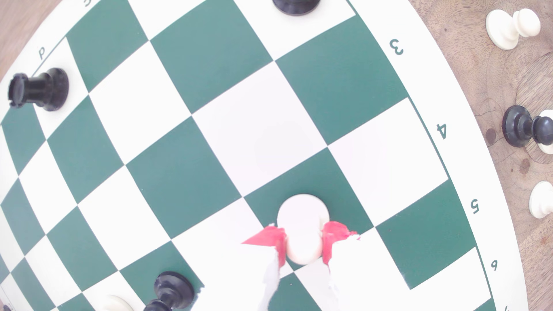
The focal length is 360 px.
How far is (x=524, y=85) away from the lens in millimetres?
126

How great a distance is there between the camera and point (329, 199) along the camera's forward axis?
0.14 m

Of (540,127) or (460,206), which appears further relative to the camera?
(460,206)

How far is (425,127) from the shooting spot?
0.13 meters

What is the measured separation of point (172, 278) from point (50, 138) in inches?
3.57

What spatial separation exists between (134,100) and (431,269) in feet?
0.48

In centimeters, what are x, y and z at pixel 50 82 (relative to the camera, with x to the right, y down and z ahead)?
(-10.7, -3.6, 11.8)

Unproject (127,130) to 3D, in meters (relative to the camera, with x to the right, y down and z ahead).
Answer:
(-0.067, -0.013, 0.133)

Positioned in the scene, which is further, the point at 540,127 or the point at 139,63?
the point at 139,63

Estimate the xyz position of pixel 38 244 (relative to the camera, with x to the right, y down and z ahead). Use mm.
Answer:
(-143, 47, 145)

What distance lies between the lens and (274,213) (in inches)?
5.37

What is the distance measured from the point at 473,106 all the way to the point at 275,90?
0.08 metres

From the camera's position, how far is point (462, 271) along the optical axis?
0.456 feet

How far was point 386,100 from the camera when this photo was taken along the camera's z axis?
128 millimetres

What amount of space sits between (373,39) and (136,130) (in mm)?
101

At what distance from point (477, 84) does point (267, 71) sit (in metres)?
0.09

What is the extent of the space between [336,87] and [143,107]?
0.08m

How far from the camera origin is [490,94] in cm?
12.7

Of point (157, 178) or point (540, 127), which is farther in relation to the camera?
point (157, 178)

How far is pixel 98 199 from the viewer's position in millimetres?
138

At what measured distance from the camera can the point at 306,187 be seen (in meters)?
0.13
